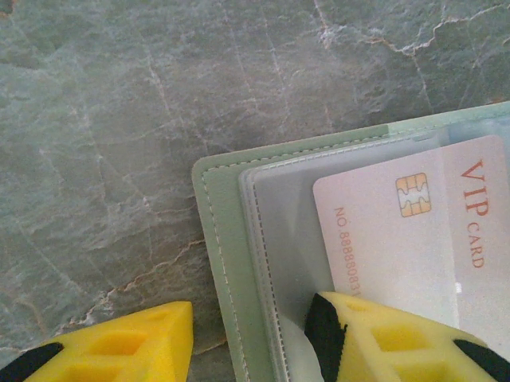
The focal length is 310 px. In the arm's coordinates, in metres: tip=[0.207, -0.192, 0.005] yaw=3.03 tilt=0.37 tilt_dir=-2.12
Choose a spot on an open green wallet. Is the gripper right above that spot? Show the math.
Open green wallet: at (219, 239)
Spot straight below the gripper: (255, 307)
Gap right in the picture ≈ -0.009 m
Gap up in the picture ≈ 0.021 m
Picture right, in the arm's axes = (cos(yaw), sin(yaw)) = (cos(3.03), sin(3.03)) = (-0.994, 0.111)
Picture up, in the arm's axes = (-sin(yaw), cos(yaw)) = (-0.111, -0.994)
Move = gap right * picture right + gap up * picture up = -0.009 * (-0.994, 0.111) + 0.021 * (-0.111, -0.994) = (0.007, -0.022) m
New position = tip + move = (0.207, -0.192) + (0.007, -0.022) = (0.214, -0.214) m
Distance to move = sqrt(0.007^2 + (-0.022)^2) = 0.023 m
Lined up (within 0.02 m)? 0.023 >= 0.02, so no
